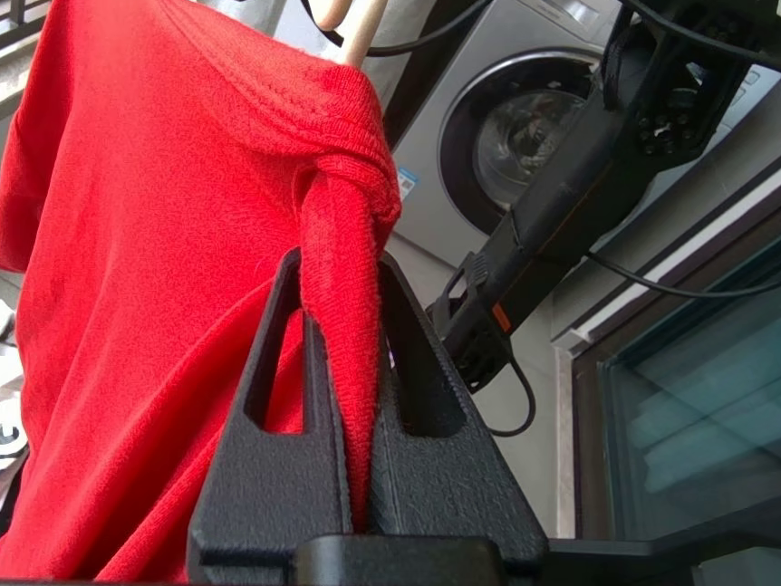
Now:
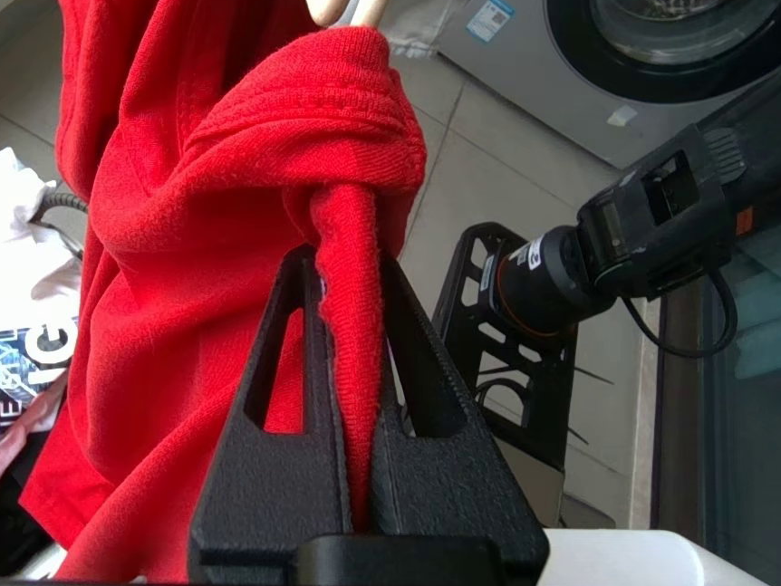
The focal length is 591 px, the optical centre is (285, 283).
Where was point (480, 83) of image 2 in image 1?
[400, 236]
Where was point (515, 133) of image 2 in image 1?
[433, 276]
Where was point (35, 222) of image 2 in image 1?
[1, 341]
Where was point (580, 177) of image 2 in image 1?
hidden
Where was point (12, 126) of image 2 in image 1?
out of view
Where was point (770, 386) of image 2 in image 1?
[674, 494]
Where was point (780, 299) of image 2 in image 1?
[673, 414]
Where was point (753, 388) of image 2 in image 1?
[660, 497]
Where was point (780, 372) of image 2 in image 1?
[680, 481]
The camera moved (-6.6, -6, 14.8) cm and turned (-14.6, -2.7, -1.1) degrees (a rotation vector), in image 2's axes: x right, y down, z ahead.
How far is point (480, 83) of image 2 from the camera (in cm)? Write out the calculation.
Same point in image 1: (400, 236)
Lens distortion: small
Without the rotation = (400, 236) rotated by (14.6, 2.7, 1.1) degrees = (439, 79)
Parallax in x = 439 - 480 = -41 px
Pixels from centre = 439 - 285 = 154 px
Depth = (focal length * move right - pixels from centre * move ahead) / parallax = (591 * (-6.6) - 154 * 14.8) / (-41) = (-3900.6 - 2279.2) / (-41) = -6179.8 / (-41) = 150.7 cm
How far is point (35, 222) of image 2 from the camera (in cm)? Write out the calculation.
Same point in image 1: (1, 341)
Lens distortion: small
Without the rotation = (1, 341) rotated by (14.6, 2.7, 1.1) degrees = (33, 185)
Parallax in y = 185 - 222 = -37 px
Pixels from centre = 185 - 283 = -98 px
Depth = (focal length * move down - pixels from centre * move ahead) / parallax = (591 * (-6) - (-98) * 14.8) / (-37) = (-3546 - (-1450.4)) / (-37) = -2095.6 / (-37) = 56.6 cm
